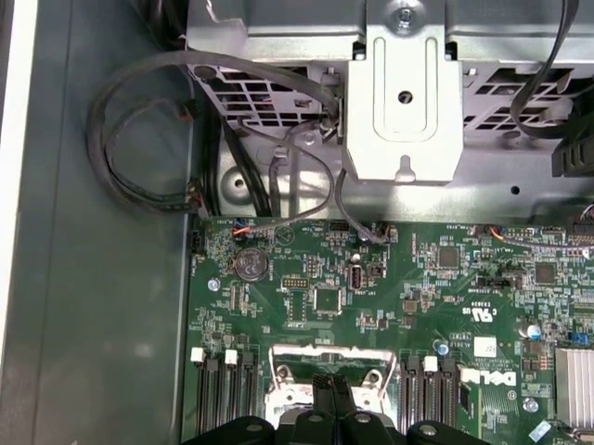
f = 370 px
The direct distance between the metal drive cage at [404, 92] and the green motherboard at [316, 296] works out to 12.9 cm.
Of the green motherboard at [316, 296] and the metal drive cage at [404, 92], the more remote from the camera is the green motherboard.
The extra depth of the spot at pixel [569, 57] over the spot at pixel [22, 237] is 4.6 cm.
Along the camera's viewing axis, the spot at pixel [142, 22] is 16.8 cm out.
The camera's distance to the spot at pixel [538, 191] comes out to 23.8 cm.
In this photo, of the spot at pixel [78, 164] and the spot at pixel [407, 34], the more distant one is the spot at pixel [407, 34].
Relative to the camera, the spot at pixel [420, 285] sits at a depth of 22.6 cm.
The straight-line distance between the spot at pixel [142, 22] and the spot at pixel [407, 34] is 12.0 cm.
